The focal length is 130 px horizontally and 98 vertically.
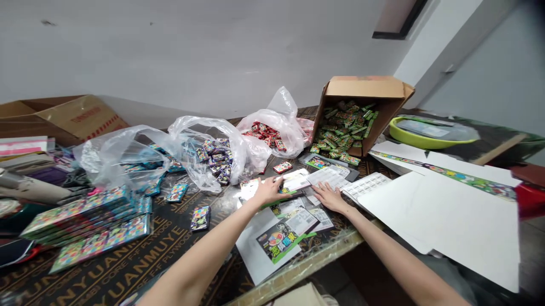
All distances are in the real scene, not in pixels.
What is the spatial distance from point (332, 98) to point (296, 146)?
40.0 centimetres

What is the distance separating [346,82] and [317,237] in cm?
74.9

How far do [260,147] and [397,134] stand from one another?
0.82 m

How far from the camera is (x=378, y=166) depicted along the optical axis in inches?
25.66

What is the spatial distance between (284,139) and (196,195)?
0.48m

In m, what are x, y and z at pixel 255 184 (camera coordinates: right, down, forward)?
(-0.081, 0.175, 0.537)

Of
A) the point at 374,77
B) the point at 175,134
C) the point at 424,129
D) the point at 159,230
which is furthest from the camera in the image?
the point at 424,129

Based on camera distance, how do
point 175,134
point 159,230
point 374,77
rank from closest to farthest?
point 159,230 < point 175,134 < point 374,77

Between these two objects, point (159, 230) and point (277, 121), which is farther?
point (277, 121)

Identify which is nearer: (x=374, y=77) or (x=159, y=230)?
(x=159, y=230)

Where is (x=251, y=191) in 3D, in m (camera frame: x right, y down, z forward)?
(-0.091, 0.203, 0.515)

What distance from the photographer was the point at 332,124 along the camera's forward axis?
83.8 cm

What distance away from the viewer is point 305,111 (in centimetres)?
126.9

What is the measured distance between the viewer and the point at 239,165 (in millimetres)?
530

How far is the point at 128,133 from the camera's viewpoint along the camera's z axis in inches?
17.25

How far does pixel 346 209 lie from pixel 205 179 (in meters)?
0.53

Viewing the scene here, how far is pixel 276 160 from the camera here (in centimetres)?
68.6

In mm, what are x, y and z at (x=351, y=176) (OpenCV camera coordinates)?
(331, 144, 579)

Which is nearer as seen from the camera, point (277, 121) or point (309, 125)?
point (277, 121)

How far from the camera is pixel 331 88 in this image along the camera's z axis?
21.22 inches

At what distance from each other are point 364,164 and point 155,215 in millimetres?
897

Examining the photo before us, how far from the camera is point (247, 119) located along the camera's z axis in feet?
2.42

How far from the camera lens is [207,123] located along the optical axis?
1.779 ft
